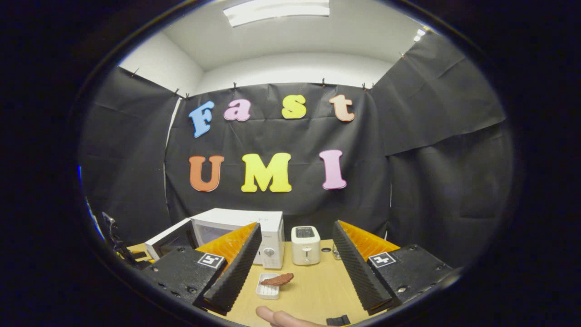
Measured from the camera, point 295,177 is 98.5 cm away.
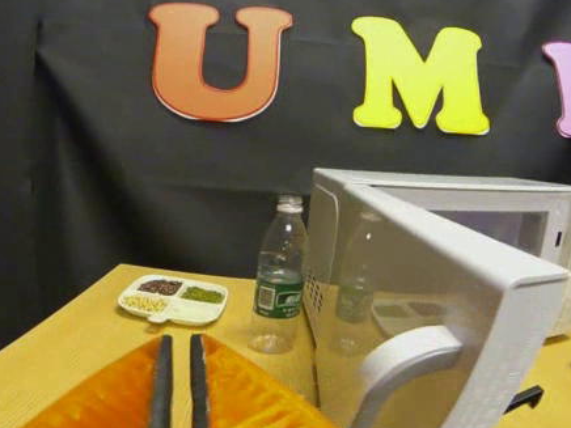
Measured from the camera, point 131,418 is 9.2 cm away.
